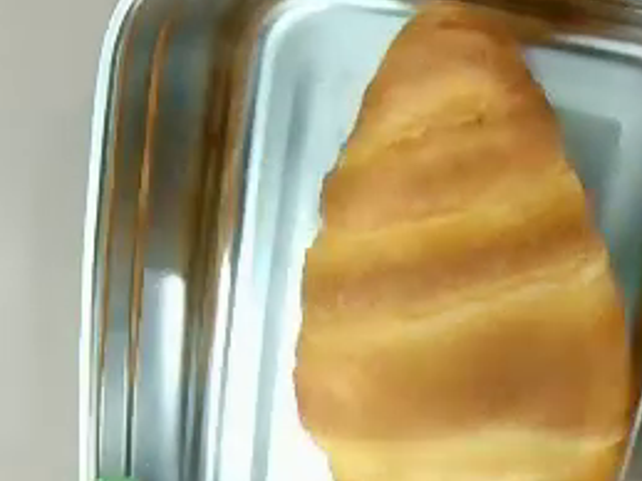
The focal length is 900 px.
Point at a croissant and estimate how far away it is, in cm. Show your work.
Position in the image: (467, 368)
Edge pixels: (298, 325), (627, 345)
Size in pixels = √((627 - 298)² + (345 - 325)²) = 330 px
Actual size ≈ 6.7 cm
Depth = focal length · actual size / size in pixels = 900 · 6.7 / 330 = 18.3 cm
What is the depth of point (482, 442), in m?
0.17
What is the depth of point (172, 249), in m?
0.20
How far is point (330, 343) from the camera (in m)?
0.18
